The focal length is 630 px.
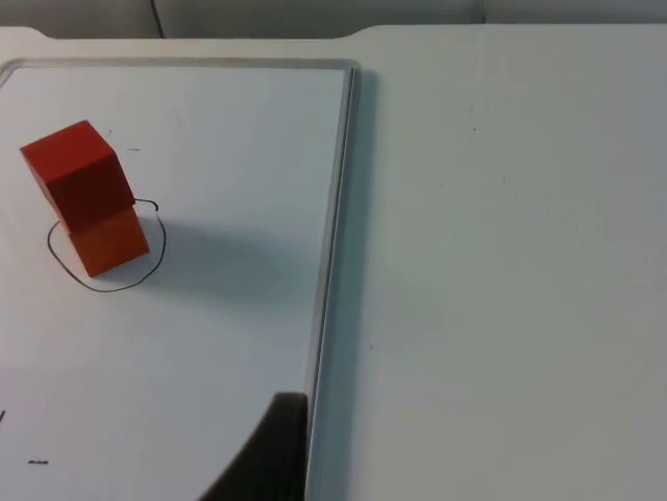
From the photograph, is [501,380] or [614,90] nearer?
[501,380]

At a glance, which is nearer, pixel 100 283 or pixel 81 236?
pixel 81 236

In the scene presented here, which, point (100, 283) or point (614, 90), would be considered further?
point (614, 90)

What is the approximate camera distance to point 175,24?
2.584 feet

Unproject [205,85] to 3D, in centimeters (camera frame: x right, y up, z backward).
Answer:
(-13.0, 18.9, -65.6)

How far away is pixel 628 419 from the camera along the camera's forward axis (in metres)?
0.399

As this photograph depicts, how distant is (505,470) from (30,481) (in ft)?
0.946

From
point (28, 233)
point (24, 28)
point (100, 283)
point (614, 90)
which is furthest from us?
point (24, 28)

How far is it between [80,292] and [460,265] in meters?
0.289

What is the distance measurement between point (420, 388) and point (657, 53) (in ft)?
1.531

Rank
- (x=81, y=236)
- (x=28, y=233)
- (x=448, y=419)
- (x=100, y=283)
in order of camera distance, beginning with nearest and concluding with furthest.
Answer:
(x=448, y=419) → (x=81, y=236) → (x=100, y=283) → (x=28, y=233)

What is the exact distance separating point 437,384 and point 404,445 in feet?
0.159

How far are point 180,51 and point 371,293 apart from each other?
400 mm

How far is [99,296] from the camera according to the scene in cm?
48.2

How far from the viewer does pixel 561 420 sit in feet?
1.315

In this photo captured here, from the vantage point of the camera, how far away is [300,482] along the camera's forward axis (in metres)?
0.096

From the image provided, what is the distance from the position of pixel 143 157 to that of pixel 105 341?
203 mm

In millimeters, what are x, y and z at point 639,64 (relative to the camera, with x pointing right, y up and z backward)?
(308, 205, -643)

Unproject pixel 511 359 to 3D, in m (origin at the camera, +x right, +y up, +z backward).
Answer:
(0.121, -0.061, -0.431)

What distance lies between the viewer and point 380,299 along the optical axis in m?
0.471

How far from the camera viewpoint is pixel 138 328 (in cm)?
46.1

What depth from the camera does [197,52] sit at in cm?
70.4

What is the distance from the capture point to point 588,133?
57.8 cm
